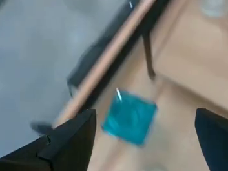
[INFO] the teal vase at pixel (129, 118) aperture needed: 65 mm.
[INFO] the teal vase at pixel (129, 118) depth (from camera): 309 mm.
